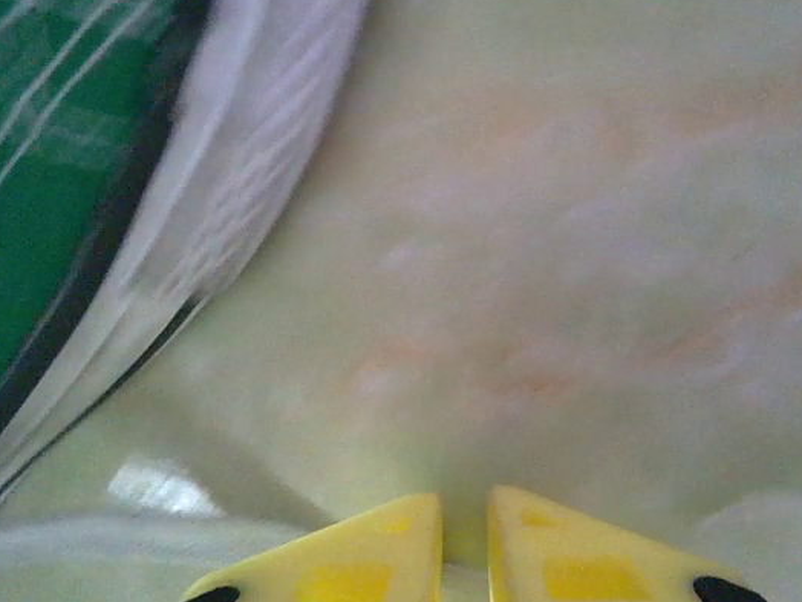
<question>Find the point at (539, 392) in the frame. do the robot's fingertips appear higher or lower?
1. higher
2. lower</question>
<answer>2.</answer>
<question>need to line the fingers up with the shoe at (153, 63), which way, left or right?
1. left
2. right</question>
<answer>1.</answer>
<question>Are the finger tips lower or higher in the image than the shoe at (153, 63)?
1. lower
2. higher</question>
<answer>1.</answer>
